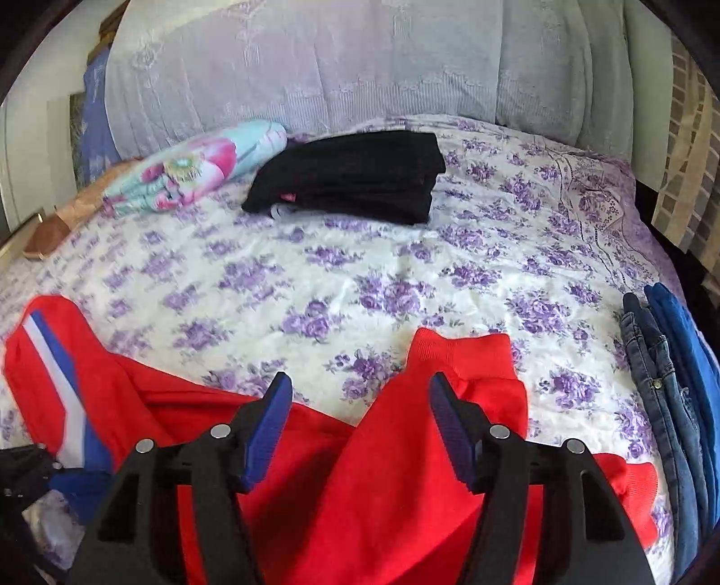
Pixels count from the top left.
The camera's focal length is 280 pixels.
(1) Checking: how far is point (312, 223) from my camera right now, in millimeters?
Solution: 370
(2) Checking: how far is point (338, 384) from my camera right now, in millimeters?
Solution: 185
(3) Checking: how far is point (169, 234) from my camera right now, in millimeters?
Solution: 369
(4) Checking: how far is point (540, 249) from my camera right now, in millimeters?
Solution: 343
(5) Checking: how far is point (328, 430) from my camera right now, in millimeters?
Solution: 151
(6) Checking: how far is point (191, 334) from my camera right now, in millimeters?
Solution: 218
